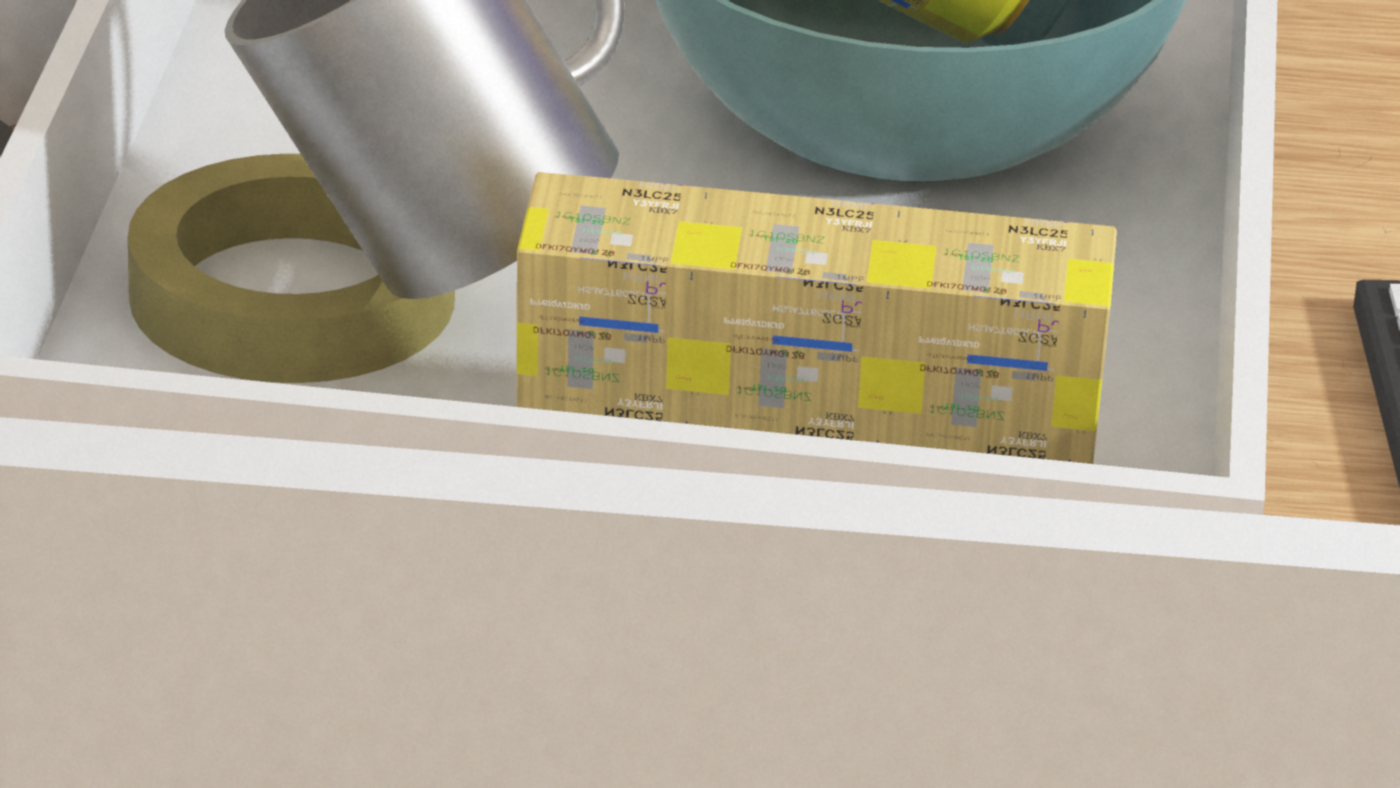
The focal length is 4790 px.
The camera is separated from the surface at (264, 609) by one hundred eleven centimetres.
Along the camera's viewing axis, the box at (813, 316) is one hundred forty-four centimetres out.
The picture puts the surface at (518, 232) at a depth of one hundred fifty centimetres.
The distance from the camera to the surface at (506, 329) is one hundred fifty-seven centimetres.
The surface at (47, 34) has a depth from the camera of one hundred sixty-seven centimetres.
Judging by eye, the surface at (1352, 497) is one hundred fifty-two centimetres from the camera.
